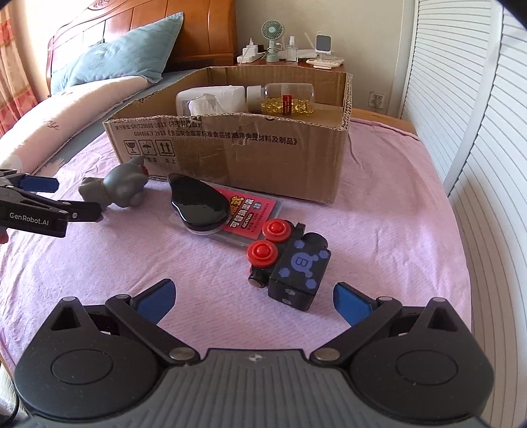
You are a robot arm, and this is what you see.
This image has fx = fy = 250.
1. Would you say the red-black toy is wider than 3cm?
Yes.
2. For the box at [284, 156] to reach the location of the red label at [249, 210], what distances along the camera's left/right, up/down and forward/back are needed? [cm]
2.8 left, 4.2 down and 1.7 forward
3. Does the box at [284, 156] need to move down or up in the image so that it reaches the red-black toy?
down
